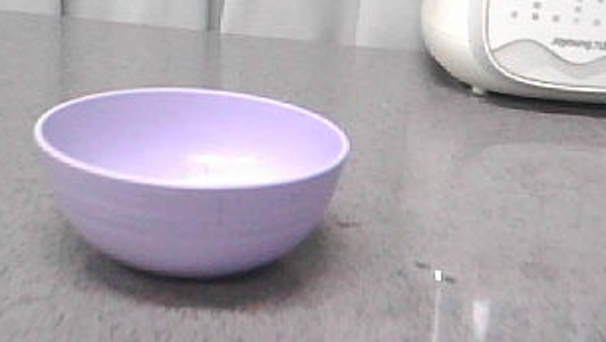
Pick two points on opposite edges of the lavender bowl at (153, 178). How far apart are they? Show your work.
True size ≈ 11.5 cm
Edges: (46, 169), (329, 195)
Size in the image = sqrt((329 - 46)^2 + (195 - 169)^2) = 284 px
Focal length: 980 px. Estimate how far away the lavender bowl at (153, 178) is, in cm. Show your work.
Depth = focal length * true size / size in the image = 980 * 11.5 / 284 = 39.7 cm
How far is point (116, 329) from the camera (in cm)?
38.7
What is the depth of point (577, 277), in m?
0.477
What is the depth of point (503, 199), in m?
0.567
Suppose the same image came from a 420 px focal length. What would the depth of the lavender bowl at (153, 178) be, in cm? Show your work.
Depth = focal length * true size / size in the image = 420 * 11.5 / 284 = 17.0 cm
